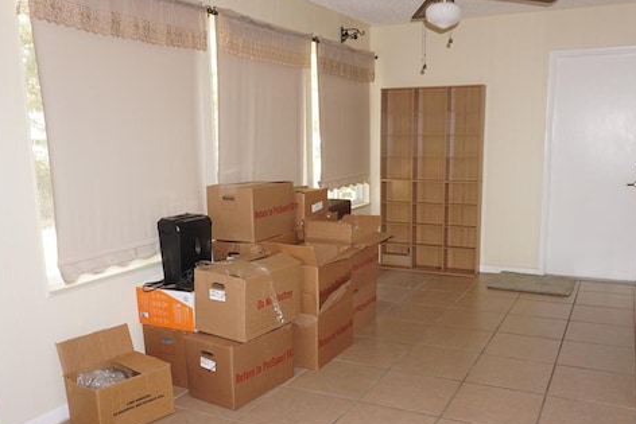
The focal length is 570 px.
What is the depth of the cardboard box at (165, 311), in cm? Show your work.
Edge pixels: (136, 303), (194, 311)
True size ≈ 31.4 cm
Apparent size = √((194 − 136)² + (311 − 303)²) = 59 px
Distance = focal length × true size / apparent size = 570 × 31.4 / 59 = 303.4 cm
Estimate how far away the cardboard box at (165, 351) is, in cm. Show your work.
Edge pixels: (175, 330), (175, 386)
True size ≈ 31.1 cm
Apparent size = 386 − 330 = 56 px
Distance = focal length × true size / apparent size = 570 × 31.1 / 56 = 316.6 cm
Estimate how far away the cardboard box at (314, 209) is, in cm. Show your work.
Edge pixels: (301, 186), (302, 239)
True size ≈ 37.6 cm
Apparent size = √((302 − 301)² + (239 − 186)²) = 53 px
Distance = focal length × true size / apparent size = 570 × 37.6 / 53 = 404.4 cm
